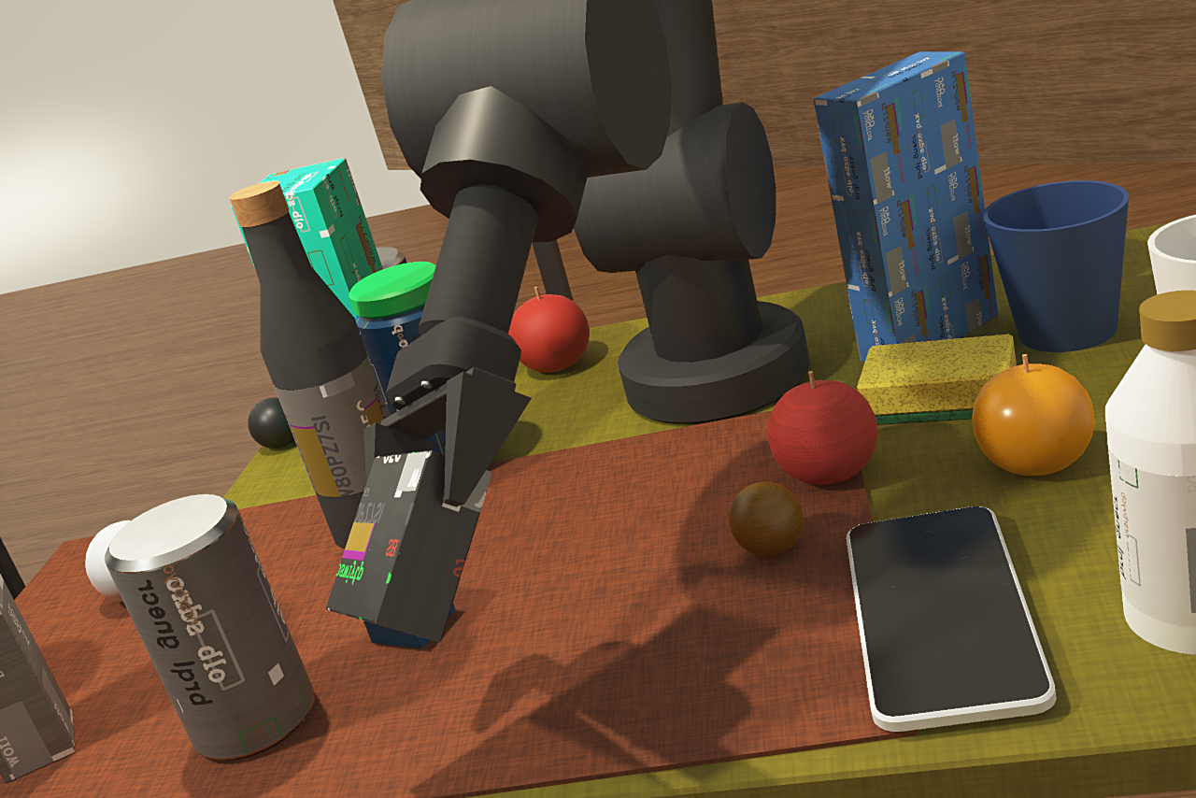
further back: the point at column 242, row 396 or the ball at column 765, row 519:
The point at column 242, row 396.
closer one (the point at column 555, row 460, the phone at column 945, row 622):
The phone at column 945, row 622.
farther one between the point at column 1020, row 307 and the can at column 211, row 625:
The point at column 1020, row 307.
